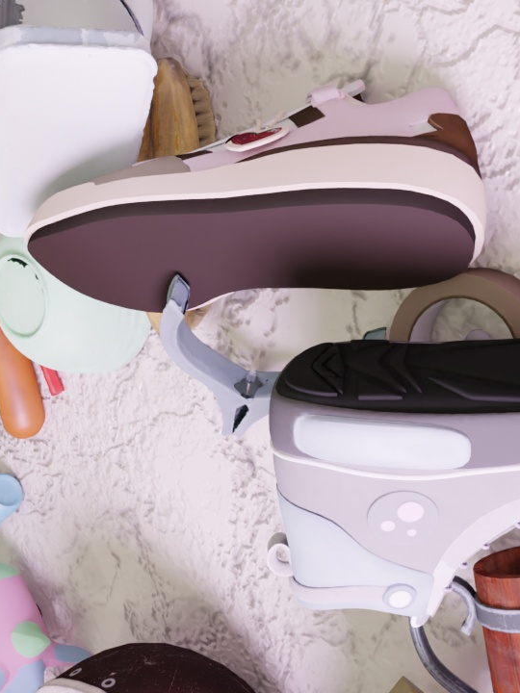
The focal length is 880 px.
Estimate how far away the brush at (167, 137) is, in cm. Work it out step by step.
Edges: (197, 79), (188, 325)
Real size across the line of sight ≈ 17.5 cm
Apparent size = √((197 - 188)² + (325 - 79)²) = 246 px
Depth = focal length × real size / apparent size = 880 × 17.5 / 246 = 62.6 cm
